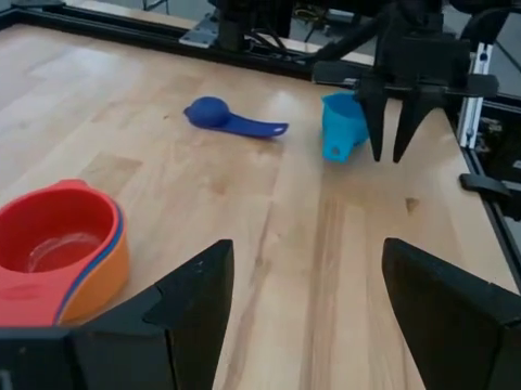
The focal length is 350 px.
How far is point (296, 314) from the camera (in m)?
0.259
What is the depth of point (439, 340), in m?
0.076
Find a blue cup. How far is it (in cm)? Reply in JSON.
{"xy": [346, 133], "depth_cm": 38.6}
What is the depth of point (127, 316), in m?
0.062
